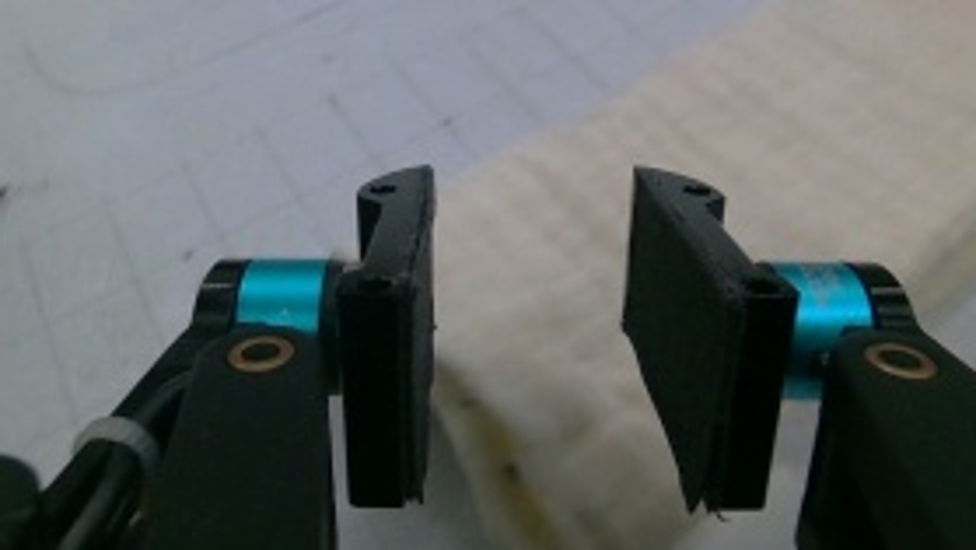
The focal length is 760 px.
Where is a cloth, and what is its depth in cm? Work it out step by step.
Location: (907, 110)
Edge pixels: (730, 32), (957, 289)
Size in pixels = √((957 − 730)² + (289 − 32)²) = 343 px
Actual size ≈ 8.3 cm
Distance = focal length × actual size / size in pixels = 760 × 8.3 / 343 = 18.4 cm
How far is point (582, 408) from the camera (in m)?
0.143
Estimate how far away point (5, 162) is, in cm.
18.5
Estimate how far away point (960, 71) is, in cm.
19.1
